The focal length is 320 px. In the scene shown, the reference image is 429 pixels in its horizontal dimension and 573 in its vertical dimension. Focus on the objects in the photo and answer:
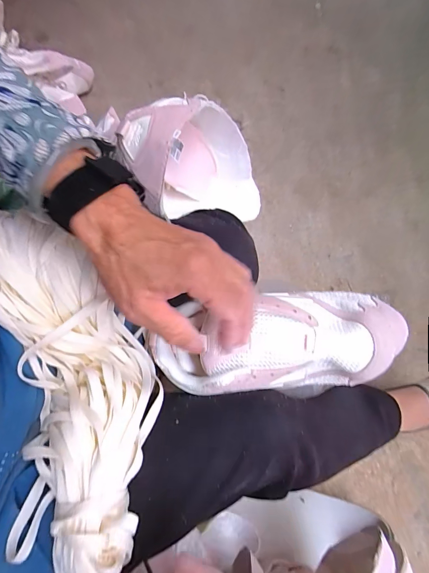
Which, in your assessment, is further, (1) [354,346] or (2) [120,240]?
(1) [354,346]

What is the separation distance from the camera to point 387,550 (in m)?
0.364

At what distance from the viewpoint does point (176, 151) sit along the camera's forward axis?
0.390 meters

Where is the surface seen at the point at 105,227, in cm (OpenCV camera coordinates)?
(-7.0, -3.7, 20.0)

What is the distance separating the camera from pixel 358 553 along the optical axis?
41.1 centimetres

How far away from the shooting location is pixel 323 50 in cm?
98.2

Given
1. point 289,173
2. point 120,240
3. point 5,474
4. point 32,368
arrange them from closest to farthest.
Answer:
point 120,240
point 5,474
point 32,368
point 289,173

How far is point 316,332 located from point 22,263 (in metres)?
0.271

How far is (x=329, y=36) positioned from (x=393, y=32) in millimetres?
192

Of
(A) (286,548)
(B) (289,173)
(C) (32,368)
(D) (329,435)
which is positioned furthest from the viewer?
(B) (289,173)

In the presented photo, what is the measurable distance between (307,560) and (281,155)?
84.8 centimetres

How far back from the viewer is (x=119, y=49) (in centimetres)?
117.5

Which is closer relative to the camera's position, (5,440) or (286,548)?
(5,440)

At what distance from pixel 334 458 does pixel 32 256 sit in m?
0.388

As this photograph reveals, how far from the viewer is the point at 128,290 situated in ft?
0.637

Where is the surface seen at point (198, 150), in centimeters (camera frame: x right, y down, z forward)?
(-2.2, -18.3, 42.7)

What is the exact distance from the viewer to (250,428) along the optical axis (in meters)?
0.278

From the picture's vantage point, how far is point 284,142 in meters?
0.814

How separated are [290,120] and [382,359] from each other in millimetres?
779

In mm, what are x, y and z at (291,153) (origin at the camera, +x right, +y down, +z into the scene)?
(197, -339, 808)

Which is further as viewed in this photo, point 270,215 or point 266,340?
point 270,215

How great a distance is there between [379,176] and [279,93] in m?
0.354

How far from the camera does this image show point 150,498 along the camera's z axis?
25.9 cm
